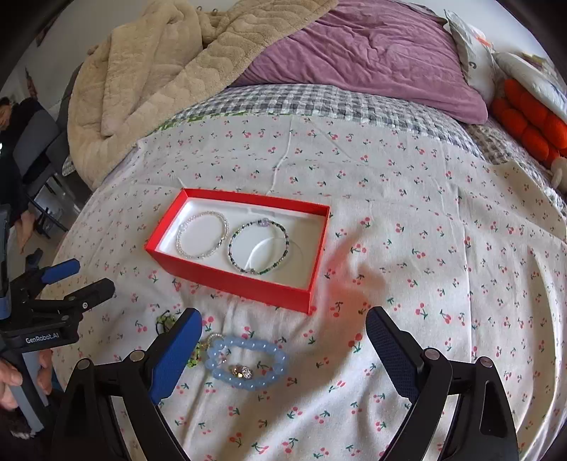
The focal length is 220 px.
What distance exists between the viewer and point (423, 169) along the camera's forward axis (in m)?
0.30

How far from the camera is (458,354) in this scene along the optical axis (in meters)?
0.15

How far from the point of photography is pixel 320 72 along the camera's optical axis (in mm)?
433

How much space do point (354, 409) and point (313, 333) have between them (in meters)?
0.09

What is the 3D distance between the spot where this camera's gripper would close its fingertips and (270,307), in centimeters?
8.9

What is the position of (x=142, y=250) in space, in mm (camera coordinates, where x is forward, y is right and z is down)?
(258, -196, 2)

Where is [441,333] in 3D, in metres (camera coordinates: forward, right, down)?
(0.170, 0.161, 0.087)

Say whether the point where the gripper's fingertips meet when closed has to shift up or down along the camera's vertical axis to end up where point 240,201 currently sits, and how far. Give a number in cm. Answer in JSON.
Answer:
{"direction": "up", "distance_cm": 9.0}

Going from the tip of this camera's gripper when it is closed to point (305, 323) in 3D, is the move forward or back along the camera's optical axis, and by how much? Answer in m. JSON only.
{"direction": "forward", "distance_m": 0.073}

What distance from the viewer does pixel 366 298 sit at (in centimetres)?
19.3

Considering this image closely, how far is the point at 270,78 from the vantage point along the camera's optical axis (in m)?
0.47

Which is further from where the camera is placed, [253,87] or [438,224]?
[253,87]

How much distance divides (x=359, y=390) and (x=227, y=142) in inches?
16.76

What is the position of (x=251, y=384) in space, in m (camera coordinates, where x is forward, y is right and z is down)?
(0.176, -0.031, 0.127)

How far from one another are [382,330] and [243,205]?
0.19 m

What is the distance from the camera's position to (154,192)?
0.32 metres

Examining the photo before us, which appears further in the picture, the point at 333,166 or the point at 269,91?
the point at 269,91

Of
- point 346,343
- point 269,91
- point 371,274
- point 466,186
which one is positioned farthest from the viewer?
point 269,91

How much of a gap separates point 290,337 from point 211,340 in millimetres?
81

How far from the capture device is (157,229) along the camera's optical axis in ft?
0.70

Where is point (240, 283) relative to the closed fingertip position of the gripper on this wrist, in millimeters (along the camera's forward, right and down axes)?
(58, -39, -7)

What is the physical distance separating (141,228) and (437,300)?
15.85 inches

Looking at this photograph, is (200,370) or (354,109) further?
(354,109)

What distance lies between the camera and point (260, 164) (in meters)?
0.31

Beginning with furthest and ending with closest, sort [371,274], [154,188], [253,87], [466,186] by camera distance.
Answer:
1. [253,87]
2. [154,188]
3. [466,186]
4. [371,274]

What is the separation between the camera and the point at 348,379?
6.31 inches

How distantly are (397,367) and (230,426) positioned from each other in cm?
16.9
